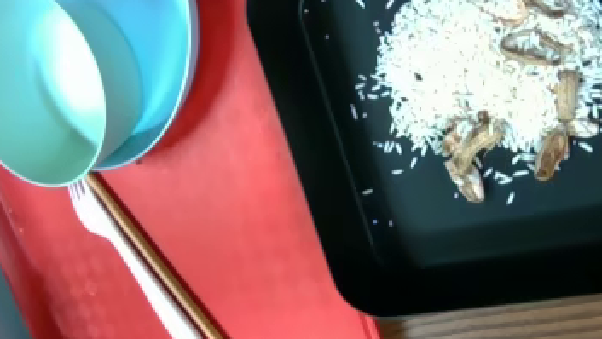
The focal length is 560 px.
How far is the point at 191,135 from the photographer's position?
0.353m

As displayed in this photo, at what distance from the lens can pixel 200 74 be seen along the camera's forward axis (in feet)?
1.111

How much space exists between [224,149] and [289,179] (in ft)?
0.151

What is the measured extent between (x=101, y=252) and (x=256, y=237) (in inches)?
5.35

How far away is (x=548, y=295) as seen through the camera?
0.246 metres

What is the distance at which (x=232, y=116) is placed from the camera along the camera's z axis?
0.337 metres

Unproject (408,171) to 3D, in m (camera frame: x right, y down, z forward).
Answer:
(0.059, 0.001, 0.297)

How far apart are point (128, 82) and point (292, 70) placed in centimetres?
10.5

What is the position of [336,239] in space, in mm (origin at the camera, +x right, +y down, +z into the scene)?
(20, 38, 298)

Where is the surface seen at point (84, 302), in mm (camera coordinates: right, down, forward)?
(-168, 104, 438)

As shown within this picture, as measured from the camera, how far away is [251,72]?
32.4 centimetres

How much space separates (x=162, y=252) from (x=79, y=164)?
8.1cm

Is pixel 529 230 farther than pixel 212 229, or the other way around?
pixel 212 229

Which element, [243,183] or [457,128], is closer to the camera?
[457,128]

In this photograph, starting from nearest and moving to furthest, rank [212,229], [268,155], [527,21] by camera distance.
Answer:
[527,21], [268,155], [212,229]

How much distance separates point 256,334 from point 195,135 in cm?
13.9

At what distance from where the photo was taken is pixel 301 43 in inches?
11.77

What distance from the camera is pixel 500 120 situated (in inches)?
10.36

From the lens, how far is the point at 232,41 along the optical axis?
0.324 meters

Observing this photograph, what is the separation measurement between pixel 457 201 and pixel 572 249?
0.062m

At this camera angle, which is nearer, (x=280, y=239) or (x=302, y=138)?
(x=302, y=138)

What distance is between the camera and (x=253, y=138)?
0.335 meters

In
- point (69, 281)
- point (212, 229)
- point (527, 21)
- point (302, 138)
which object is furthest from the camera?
point (69, 281)
